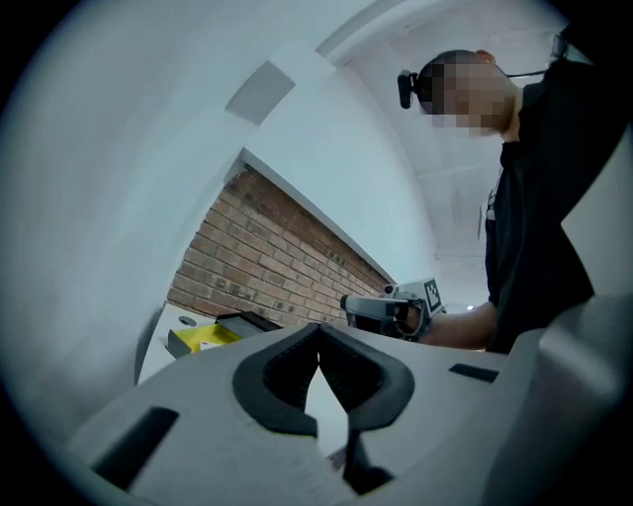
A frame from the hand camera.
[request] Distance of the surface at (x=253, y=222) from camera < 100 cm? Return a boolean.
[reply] True
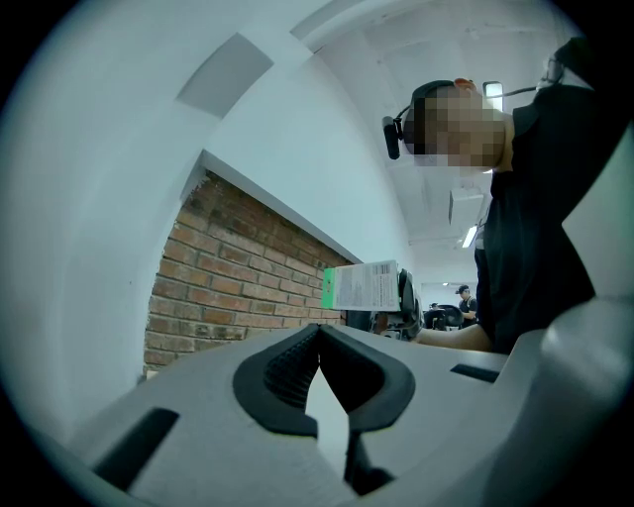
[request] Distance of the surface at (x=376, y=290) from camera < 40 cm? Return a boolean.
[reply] True
